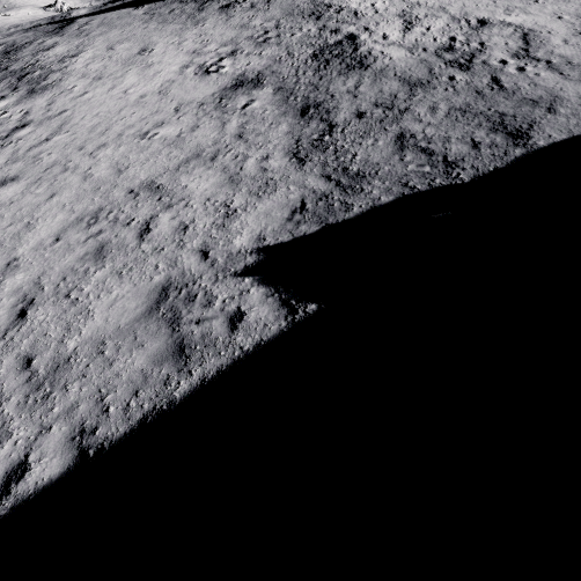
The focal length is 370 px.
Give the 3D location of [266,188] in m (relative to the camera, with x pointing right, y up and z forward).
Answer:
(-0.67, 2.86, 10.25)

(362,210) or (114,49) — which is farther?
(114,49)

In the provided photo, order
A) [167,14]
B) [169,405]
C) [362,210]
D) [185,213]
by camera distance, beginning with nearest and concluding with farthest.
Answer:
1. [169,405]
2. [362,210]
3. [185,213]
4. [167,14]

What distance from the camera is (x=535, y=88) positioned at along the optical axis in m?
12.1

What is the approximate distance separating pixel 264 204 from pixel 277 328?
4255 mm

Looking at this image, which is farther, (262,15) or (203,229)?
(262,15)

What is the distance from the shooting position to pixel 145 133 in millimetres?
13307

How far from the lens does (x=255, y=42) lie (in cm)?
1916

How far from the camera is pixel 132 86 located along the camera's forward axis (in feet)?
54.7

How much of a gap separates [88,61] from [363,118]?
668 inches

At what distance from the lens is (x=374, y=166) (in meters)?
10.4

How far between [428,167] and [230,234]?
5.48 m

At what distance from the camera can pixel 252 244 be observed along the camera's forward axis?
8.69 meters

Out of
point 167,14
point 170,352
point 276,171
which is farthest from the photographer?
point 167,14

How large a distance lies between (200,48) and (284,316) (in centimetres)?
1891

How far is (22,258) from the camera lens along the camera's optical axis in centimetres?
919

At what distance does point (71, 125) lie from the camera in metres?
14.4

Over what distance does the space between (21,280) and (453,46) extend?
18292 millimetres

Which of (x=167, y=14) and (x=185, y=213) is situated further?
(x=167, y=14)

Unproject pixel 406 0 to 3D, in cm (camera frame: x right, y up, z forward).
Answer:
(659, 1652, 2118)

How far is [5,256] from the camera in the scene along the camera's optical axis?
931 centimetres

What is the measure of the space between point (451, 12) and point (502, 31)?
13.2 ft

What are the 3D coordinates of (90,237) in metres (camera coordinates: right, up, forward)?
(-5.26, 1.39, 9.51)
